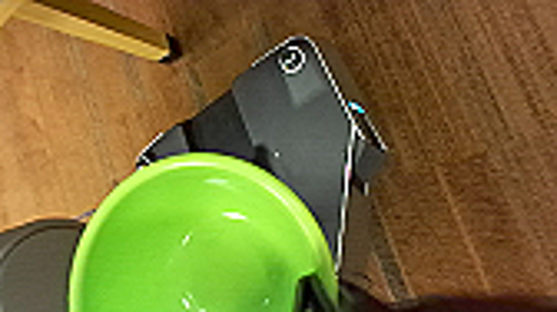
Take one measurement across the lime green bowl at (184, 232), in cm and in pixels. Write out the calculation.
Real size ≈ 13.1 cm
Opposite edges: (84, 232), (319, 232)
Size in the image = 319 − 84 = 235 px
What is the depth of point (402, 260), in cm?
82.6
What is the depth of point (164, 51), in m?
1.045
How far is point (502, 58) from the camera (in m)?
0.710
